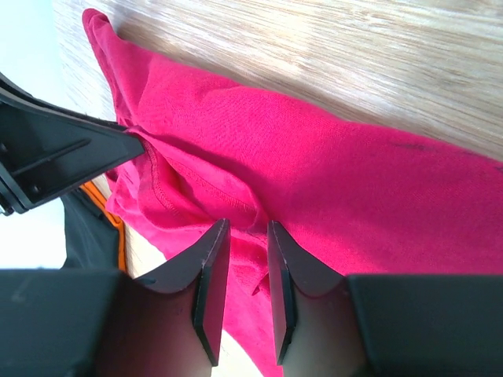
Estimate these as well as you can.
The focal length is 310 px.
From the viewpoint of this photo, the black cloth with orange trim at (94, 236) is 40.6 cm away.
